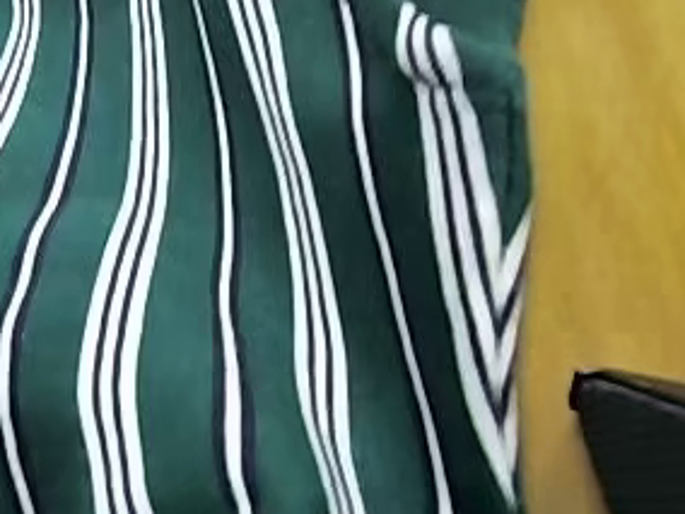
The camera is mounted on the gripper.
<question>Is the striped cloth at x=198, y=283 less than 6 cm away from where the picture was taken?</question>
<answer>No</answer>
